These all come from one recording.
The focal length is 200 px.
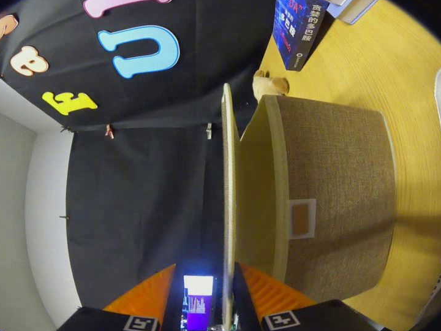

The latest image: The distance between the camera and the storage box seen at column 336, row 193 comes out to seven inches.
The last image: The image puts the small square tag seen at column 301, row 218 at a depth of seven inches.
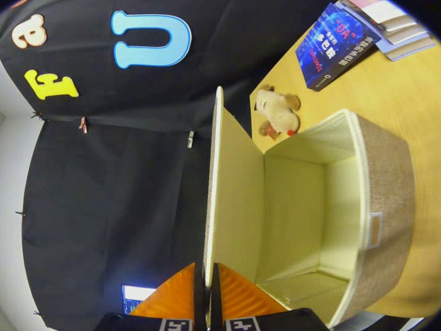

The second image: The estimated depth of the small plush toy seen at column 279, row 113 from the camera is twenty-one inches.
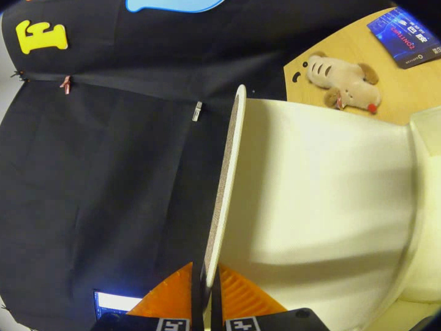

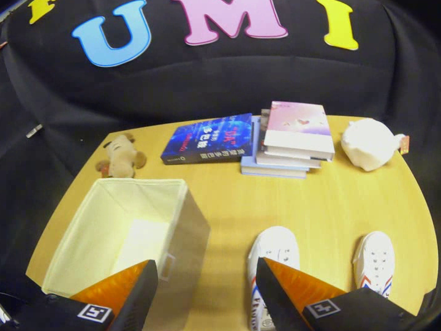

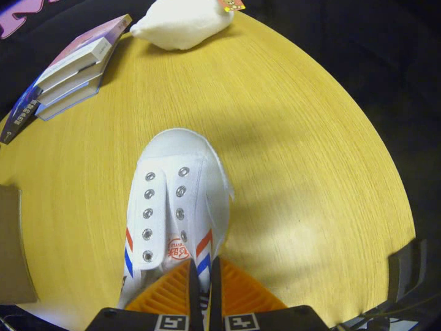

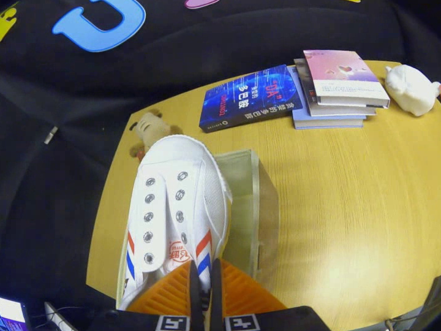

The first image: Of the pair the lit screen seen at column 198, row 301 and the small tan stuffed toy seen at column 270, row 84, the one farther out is the lit screen.
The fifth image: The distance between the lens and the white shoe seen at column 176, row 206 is five inches.
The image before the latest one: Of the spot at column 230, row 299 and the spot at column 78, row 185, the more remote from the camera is the spot at column 78, row 185.
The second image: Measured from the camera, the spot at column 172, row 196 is forty inches away.
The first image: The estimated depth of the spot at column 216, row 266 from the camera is thirty-nine inches.
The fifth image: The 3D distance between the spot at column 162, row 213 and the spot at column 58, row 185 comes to nine inches.
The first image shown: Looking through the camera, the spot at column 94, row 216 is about forty-two inches away.
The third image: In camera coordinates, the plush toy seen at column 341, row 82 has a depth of thirteen inches.
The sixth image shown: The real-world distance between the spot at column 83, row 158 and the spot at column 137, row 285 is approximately forty-two inches.
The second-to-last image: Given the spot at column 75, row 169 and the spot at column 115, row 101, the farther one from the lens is the spot at column 115, row 101.
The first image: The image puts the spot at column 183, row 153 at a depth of forty-seven inches.
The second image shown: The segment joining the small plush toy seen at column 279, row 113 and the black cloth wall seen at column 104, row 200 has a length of thirty-seven inches.
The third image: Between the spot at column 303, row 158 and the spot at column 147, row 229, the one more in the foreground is the spot at column 303, row 158.
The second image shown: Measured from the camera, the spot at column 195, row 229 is thirty-nine inches away.
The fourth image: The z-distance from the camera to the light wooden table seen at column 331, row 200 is sixteen inches.
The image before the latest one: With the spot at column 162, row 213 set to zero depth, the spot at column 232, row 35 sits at seven inches.
